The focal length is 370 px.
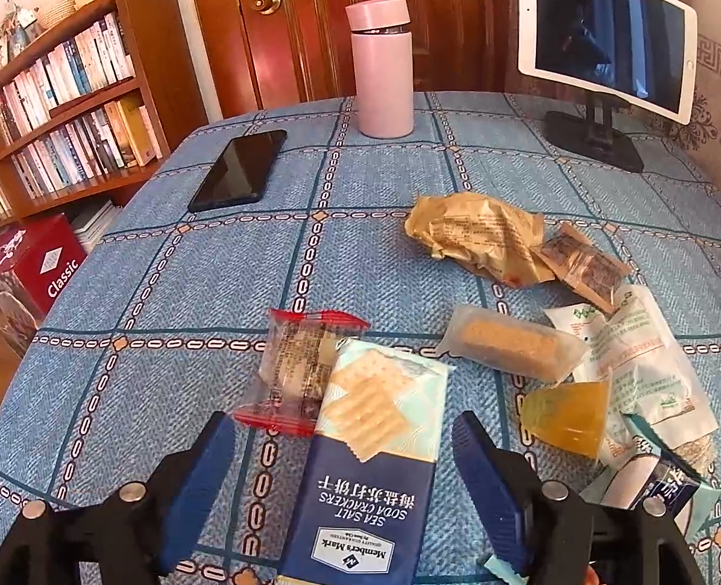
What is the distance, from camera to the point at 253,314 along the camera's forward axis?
0.225m

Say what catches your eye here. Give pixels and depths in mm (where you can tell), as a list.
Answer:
- black phone (239, 168): 361 mm
- pink bottle (380, 68): 338 mm
- crumpled tan wrapper (476, 235): 221 mm
- stand (598, 135): 356 mm
- orange jelly cup (567, 416): 139 mm
- bookshelf (42, 108)

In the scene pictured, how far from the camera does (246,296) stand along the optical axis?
0.236 meters

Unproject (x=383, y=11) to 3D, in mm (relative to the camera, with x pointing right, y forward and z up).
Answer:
(27, 291, 281)

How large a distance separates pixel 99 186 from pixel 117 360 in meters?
0.955

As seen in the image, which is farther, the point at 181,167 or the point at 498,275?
the point at 181,167

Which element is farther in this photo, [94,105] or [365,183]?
[94,105]

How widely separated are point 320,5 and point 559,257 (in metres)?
0.918

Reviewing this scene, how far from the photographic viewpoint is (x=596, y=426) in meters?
0.129

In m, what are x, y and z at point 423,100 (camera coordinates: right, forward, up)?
(0.095, 0.492, 0.285)

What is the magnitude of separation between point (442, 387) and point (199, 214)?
0.275 meters

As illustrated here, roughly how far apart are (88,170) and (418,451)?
124.9 centimetres

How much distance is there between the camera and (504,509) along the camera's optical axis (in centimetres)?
6.8

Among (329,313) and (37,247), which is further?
(37,247)

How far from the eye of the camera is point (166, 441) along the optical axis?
0.165m

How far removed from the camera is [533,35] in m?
0.310

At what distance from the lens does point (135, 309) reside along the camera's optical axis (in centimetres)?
23.6

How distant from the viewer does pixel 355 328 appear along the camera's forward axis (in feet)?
0.629
